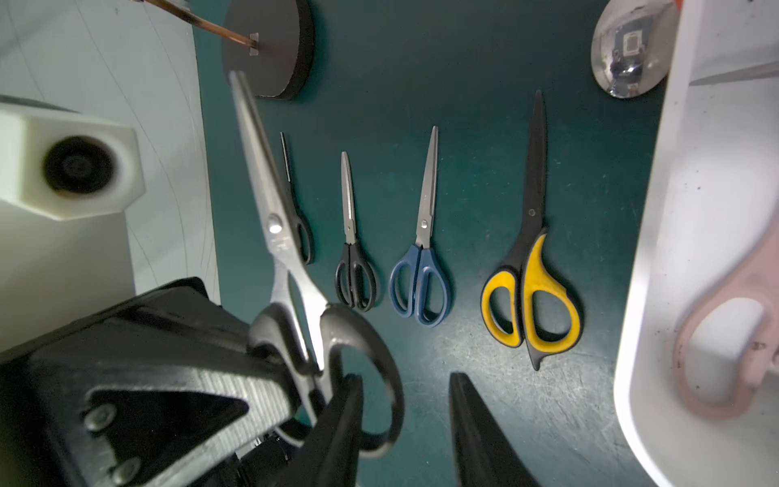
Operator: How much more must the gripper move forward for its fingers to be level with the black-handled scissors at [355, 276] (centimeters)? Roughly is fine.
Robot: Looks like 20 centimetres.
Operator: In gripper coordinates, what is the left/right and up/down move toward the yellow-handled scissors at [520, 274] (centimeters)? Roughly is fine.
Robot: It's 9 centimetres right and 3 centimetres down.
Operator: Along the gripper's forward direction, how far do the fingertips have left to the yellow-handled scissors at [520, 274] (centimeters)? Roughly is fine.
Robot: Estimated 11 centimetres.
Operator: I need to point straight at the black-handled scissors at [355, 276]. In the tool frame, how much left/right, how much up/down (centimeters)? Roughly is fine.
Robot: Shift 5 centimetres left and 8 centimetres down.
